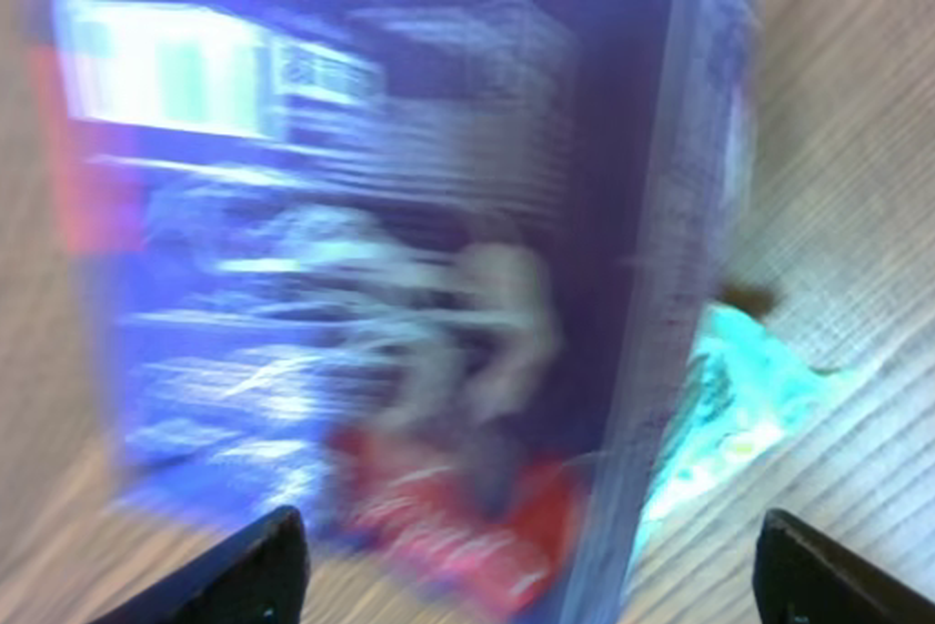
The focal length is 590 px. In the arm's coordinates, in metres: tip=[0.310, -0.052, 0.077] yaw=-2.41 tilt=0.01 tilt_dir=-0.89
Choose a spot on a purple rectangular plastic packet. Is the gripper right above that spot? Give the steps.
Purple rectangular plastic packet: at (397, 191)
Spot straight below the gripper: (528, 334)
Offset right in the image ~ -0.035 m
Offset up in the image ~ 0.039 m
Image right, in the arm's axes = (cos(yaw), sin(yaw)) = (cos(-2.41), sin(-2.41)) = (-0.744, -0.668)
Image up, in the arm's axes = (-sin(yaw), cos(yaw)) = (0.668, -0.744)
Move = offset right * image right + offset up * image up = -0.035 * (-0.744, -0.668) + 0.039 * (0.668, -0.744) = (0.052, -0.006) m
Target = tip + move = (0.310, -0.052) + (0.052, -0.006) = (0.362, -0.058) m
Distance to move = sqrt(0.052**2 + (-0.006)**2) = 0.052 m
Lined up (within 0.02 m)? 0.052 >= 0.02, so no
